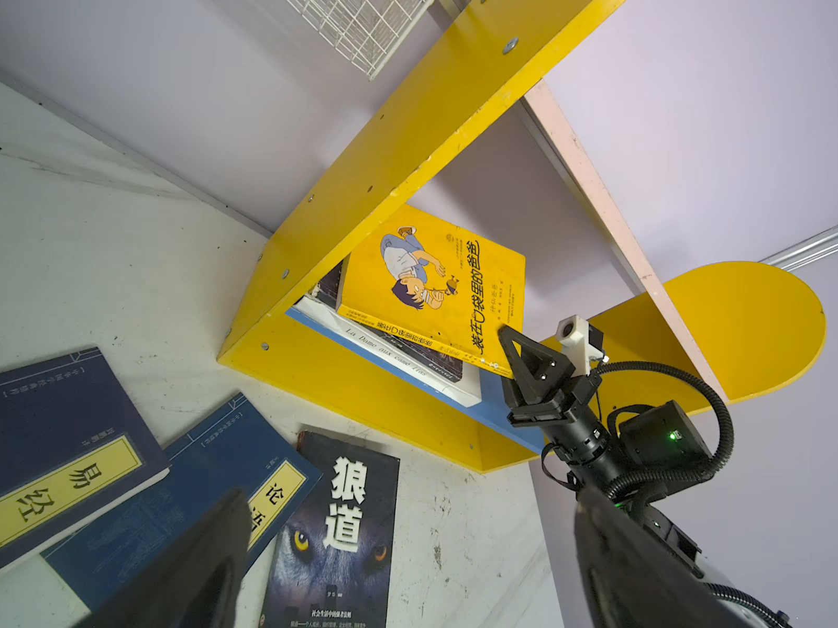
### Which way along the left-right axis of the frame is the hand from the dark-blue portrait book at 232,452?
right

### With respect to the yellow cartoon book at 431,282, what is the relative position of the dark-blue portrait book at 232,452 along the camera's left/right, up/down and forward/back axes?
left 20.7 centimetres, down 16.6 centimetres and back 0.5 centimetres

